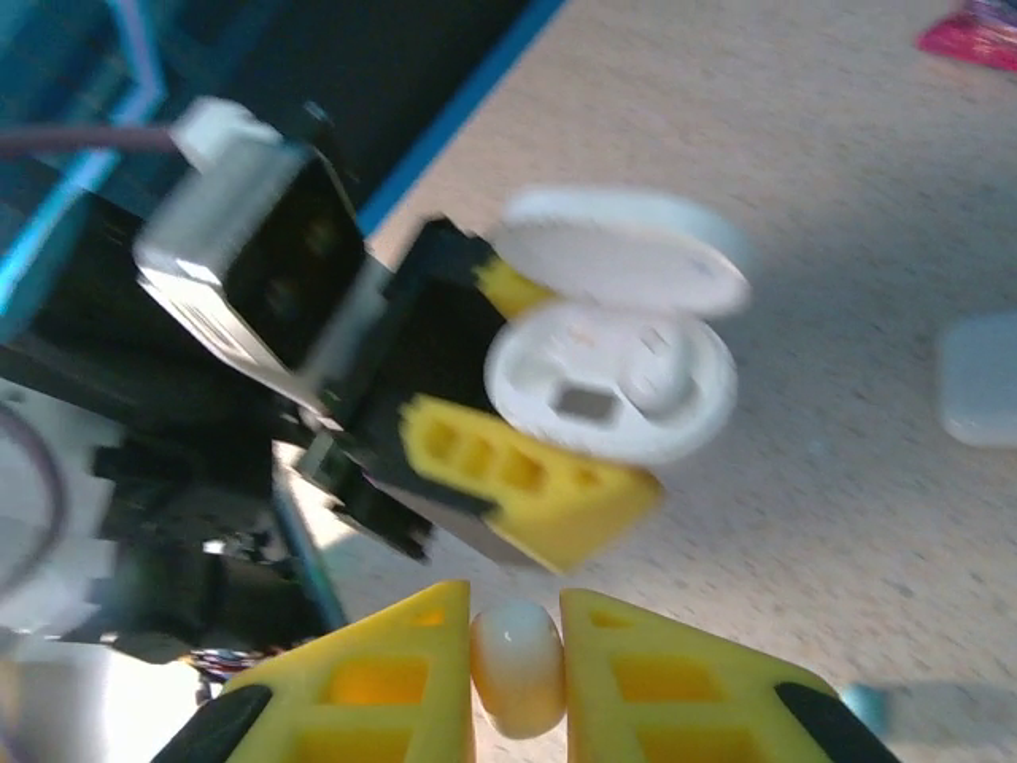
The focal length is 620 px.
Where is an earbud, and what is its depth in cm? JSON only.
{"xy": [655, 382], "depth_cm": 13.6}
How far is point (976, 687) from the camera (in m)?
0.234
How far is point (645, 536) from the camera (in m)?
0.333
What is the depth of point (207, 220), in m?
0.130
